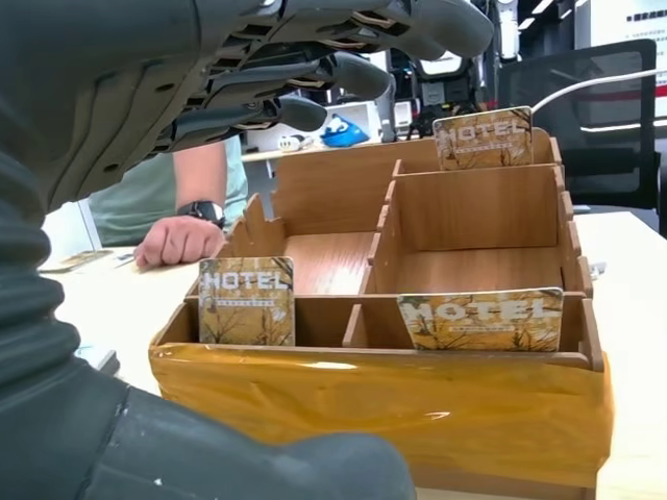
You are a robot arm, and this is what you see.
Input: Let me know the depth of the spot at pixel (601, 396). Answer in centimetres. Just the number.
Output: 14.9
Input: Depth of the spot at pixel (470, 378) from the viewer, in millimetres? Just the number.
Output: 164
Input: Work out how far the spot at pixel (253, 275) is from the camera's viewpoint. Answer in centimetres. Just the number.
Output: 22.2
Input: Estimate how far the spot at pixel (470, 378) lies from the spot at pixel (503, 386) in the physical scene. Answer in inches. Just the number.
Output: 0.5
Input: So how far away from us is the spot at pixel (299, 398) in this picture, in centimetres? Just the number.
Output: 19.4
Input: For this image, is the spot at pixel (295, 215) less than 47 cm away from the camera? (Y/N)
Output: Y
